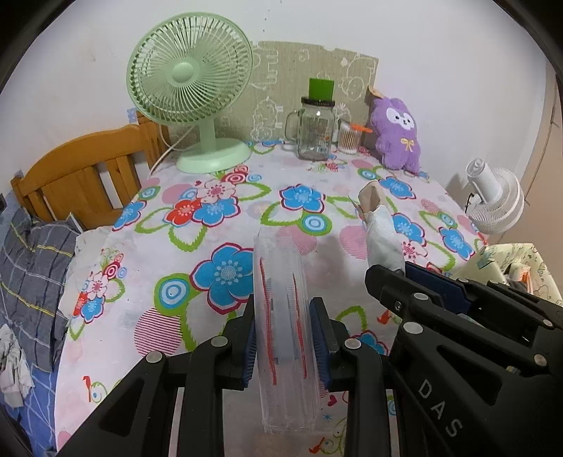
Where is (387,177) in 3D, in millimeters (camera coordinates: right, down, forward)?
(230, -151, 425)

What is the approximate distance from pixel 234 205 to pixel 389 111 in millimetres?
447

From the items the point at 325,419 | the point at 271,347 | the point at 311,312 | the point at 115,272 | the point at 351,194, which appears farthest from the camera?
the point at 351,194

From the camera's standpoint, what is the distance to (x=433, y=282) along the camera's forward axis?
9.7 centimetres

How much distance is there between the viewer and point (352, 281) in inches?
9.16

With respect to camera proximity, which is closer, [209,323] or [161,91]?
[209,323]

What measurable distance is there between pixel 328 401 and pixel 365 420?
136 millimetres

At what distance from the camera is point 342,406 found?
0.140 metres

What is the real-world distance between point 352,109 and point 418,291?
575 millimetres

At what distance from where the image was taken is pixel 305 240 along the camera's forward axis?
10.79 inches

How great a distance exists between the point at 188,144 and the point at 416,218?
1.882ft

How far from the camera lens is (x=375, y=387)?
49 millimetres

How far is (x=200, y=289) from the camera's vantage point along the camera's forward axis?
0.216 metres

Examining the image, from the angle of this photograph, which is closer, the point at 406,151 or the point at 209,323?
the point at 209,323

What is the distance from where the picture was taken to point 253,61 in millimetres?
378

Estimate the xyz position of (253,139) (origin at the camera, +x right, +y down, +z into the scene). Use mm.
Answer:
(-82, -288, 533)

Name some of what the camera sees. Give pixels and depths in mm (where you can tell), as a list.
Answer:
- purple plush [399, 135]: 421 mm
- wooden headboard [80, 175]
- flowered tablecloth [197, 225]: 286 mm
- white fan [494, 200]
- glass jar [315, 129]
- green fan [191, 106]: 272 mm

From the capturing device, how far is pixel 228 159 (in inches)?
16.22
